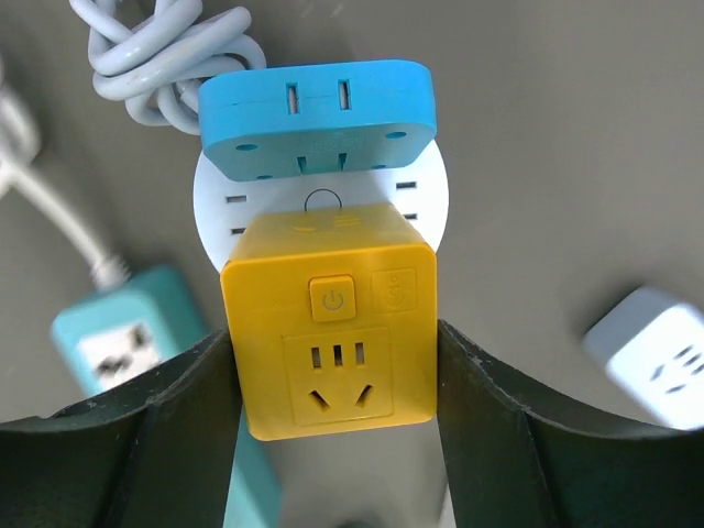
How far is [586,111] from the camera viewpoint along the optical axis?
0.189m

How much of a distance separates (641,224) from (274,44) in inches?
7.42

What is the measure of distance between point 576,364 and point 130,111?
0.245 m

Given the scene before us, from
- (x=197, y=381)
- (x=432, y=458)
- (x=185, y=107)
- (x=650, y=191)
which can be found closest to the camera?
(x=197, y=381)

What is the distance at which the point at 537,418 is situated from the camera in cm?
6.9

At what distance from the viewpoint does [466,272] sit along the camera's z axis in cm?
21.2

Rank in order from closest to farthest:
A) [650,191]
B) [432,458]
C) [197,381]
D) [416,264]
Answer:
[197,381] → [416,264] → [650,191] → [432,458]

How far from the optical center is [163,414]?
75 millimetres

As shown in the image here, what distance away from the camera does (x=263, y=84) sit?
0.382 ft

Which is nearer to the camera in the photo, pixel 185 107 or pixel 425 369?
pixel 425 369

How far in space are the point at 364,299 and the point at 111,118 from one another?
150mm

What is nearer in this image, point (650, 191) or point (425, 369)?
point (425, 369)

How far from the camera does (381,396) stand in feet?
0.415

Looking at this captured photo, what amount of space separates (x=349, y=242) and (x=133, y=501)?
0.077m

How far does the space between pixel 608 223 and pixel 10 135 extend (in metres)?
0.266

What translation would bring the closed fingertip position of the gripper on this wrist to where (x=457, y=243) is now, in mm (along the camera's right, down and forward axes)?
(54, -32, 58)

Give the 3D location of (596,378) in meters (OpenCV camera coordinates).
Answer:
(0.132, 0.060, 0.231)

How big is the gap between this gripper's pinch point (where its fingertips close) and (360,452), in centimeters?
12.9

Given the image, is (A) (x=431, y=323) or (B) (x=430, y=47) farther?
(B) (x=430, y=47)

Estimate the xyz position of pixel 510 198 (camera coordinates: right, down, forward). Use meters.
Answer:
(0.074, -0.032, 0.200)

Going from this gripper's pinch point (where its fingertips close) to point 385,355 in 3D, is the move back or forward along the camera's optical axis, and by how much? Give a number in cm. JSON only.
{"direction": "back", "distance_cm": 2.6}

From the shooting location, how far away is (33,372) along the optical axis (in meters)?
0.228

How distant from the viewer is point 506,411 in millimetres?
79

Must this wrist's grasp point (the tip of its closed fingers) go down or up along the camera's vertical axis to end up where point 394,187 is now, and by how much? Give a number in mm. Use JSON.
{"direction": "up", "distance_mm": 51}

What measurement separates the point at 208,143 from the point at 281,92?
25 millimetres

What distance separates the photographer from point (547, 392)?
87 millimetres

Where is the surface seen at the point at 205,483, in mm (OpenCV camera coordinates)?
(-33, 49, 97)
